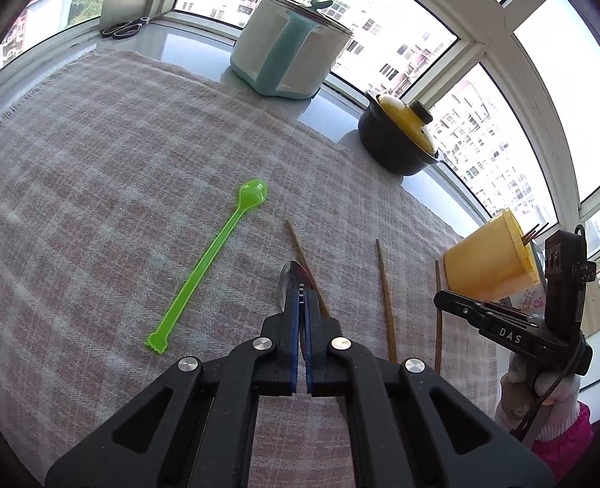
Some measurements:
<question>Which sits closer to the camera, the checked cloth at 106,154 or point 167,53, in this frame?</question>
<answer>The checked cloth at 106,154</answer>
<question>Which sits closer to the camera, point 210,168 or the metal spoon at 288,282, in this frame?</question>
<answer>The metal spoon at 288,282</answer>
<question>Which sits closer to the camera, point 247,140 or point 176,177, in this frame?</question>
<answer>Point 176,177</answer>
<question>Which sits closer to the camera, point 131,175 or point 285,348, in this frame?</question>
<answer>Point 285,348</answer>
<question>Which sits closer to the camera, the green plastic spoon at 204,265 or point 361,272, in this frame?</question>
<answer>The green plastic spoon at 204,265</answer>
